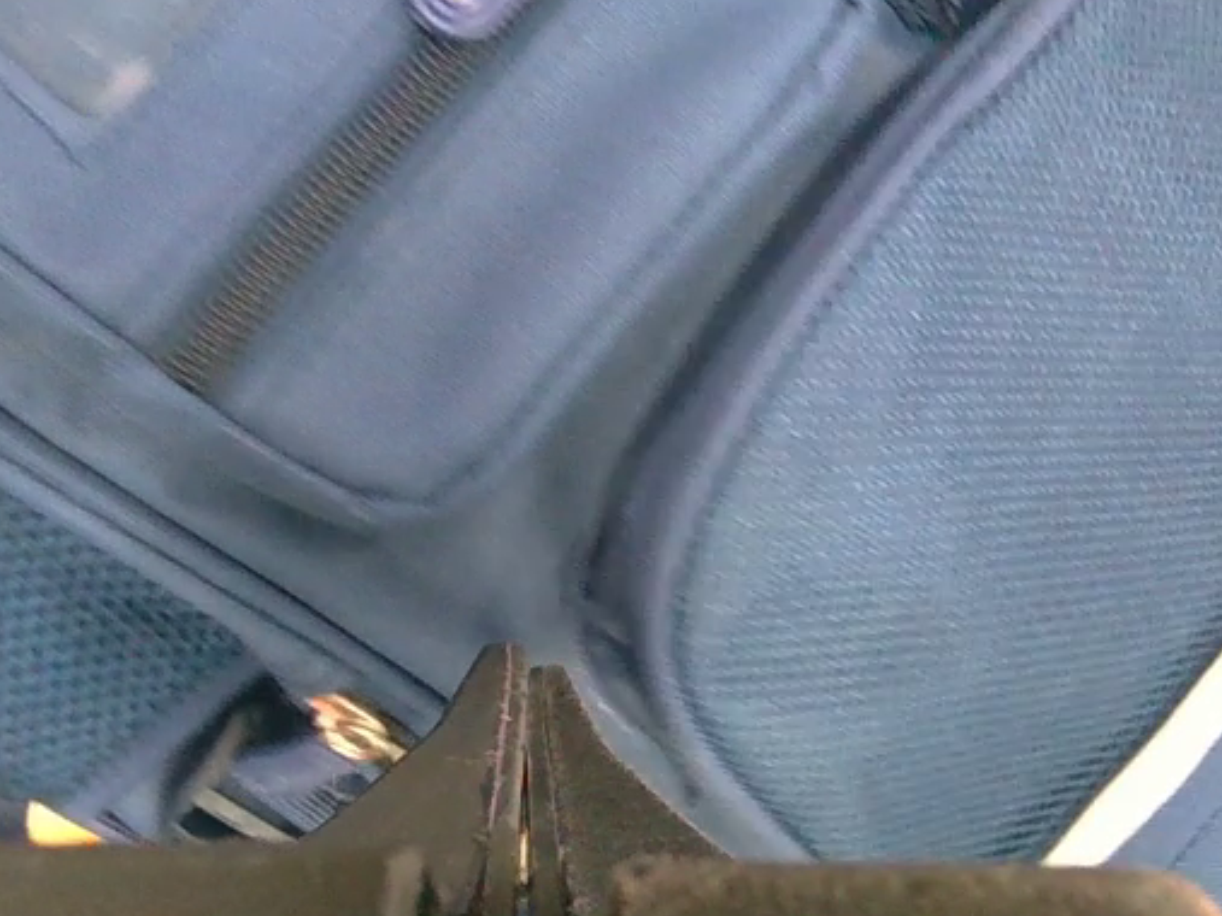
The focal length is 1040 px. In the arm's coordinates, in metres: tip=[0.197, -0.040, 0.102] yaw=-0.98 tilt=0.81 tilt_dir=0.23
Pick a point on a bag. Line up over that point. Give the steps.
Bag: at (153, 181)
Where the gripper would land: (453, 632)
Offset right in the image ≈ -0.048 m
Offset up in the image ≈ 0.073 m
Image right, in the arm's axes = (cos(yaw), sin(yaw)) = (cos(-0.98), sin(-0.98)) = (0.557, -0.830)
Image up, in the arm's axes = (-sin(yaw), cos(yaw)) = (0.830, 0.557)
Move = offset right × image right + offset up × image up = -0.048 × (0.557, -0.830) + 0.073 × (0.830, 0.557) = (0.034, 0.081) m
Target = tip + move = (0.197, -0.040) + (0.034, 0.081) = (0.231, 0.041) m
Length of the move = √(0.034² + 0.081²) = 0.088 m
Lined up already (within 0.02 m)? 0.088 ≥ 0.02, so no
